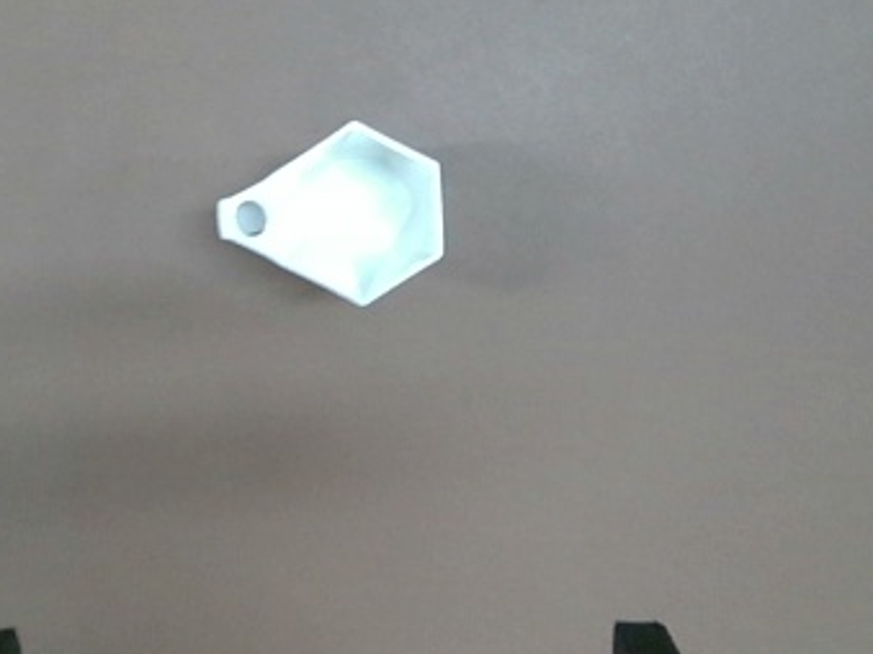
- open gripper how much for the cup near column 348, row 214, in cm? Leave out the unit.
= 9.4
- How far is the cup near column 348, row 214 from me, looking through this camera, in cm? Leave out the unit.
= 50.6
